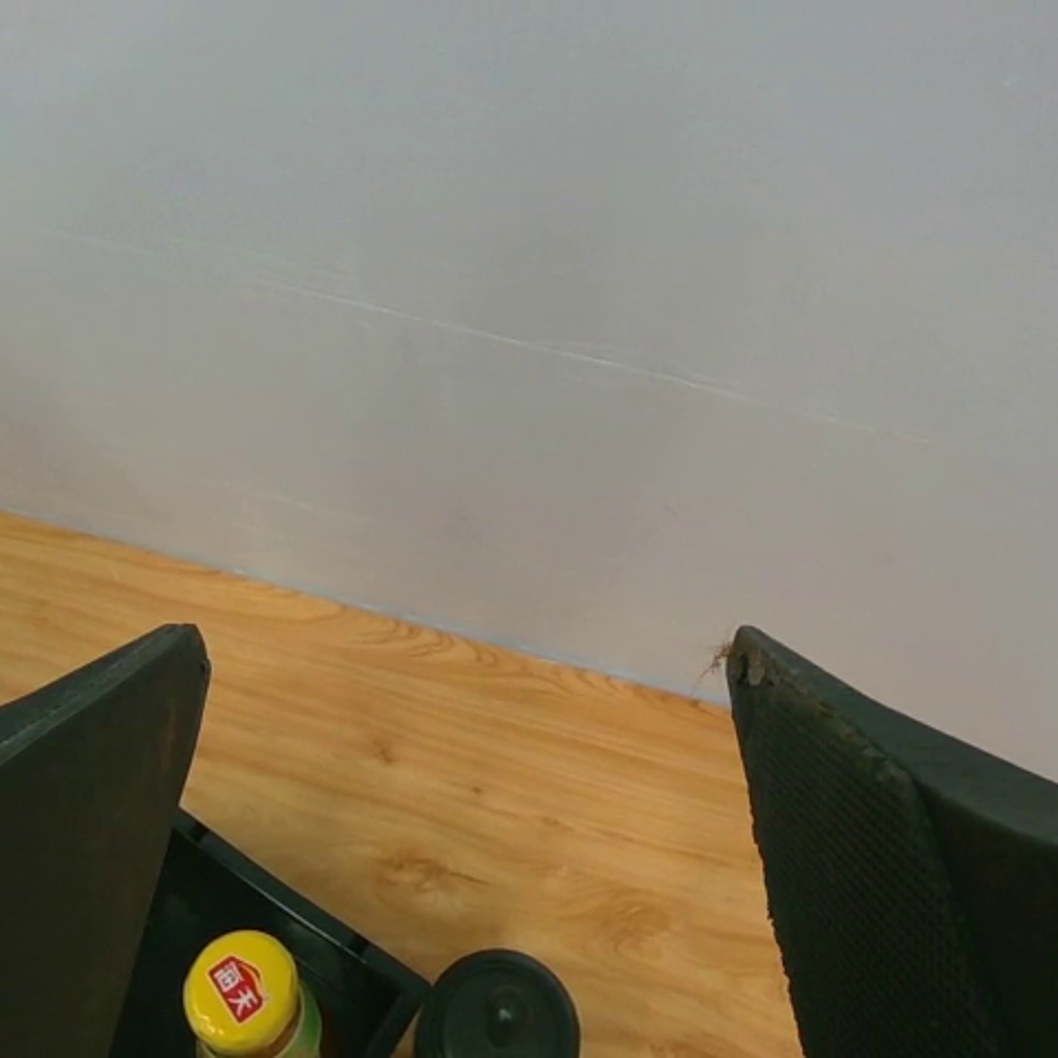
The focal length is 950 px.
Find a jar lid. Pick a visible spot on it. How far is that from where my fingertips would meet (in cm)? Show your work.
Where the fingertips would meet: at (455, 648), depth ≈ 14.9 cm
Jar lid: at (499, 1003), depth ≈ 35.8 cm
Ahead = object depth - fingertip depth = 35.8 - 14.9 = 20.9 cm
Right of the fingertips ≈ 0.8 cm
Down from the fingertips ≈ 16.3 cm
Straight-line distance = √(ahead² + right² + down²) = √(20.9² + 0.8² + 16.3²) = 26.5 cm
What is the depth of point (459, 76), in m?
0.336
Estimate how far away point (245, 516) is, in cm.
56.3
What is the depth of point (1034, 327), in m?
0.352
